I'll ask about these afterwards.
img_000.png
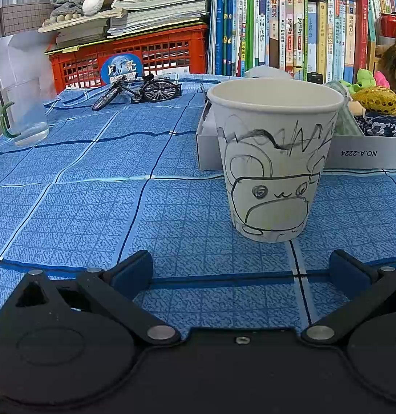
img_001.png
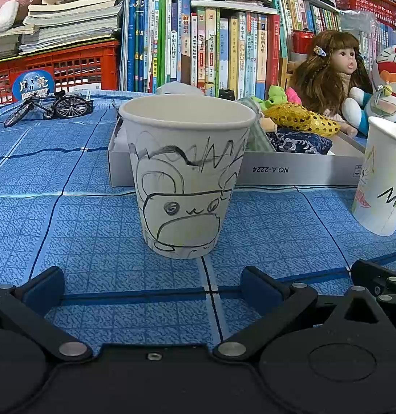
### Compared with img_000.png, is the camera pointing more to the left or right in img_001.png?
Right.

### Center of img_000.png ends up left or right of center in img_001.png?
Left.

